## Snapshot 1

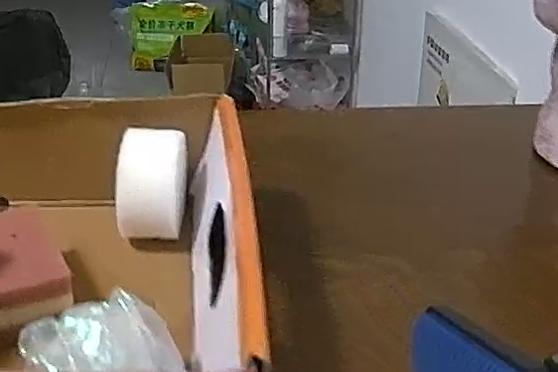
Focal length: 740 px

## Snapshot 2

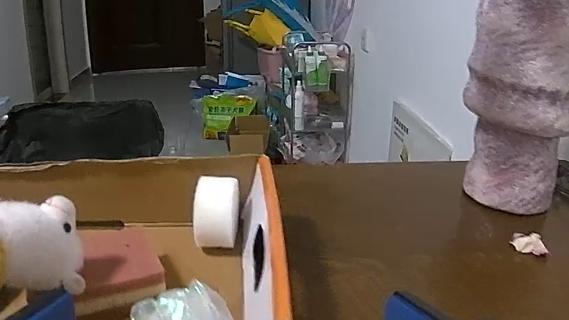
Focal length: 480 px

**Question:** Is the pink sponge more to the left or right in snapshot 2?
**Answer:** Left.

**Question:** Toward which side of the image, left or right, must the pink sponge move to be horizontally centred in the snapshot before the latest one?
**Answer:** Right.

